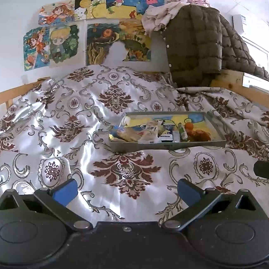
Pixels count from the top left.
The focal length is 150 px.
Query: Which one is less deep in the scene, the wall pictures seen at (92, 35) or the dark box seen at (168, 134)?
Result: The dark box, I think.
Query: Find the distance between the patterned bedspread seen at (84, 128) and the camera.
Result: Looks like 51.3 cm.
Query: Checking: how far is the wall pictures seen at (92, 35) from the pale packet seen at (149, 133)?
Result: The distance is about 107.1 cm.
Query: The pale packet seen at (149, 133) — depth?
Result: Roughly 41.9 cm from the viewpoint.
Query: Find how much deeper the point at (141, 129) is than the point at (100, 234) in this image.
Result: Just about 53.4 cm.
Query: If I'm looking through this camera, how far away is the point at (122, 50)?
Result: Somewhere near 112.8 cm.
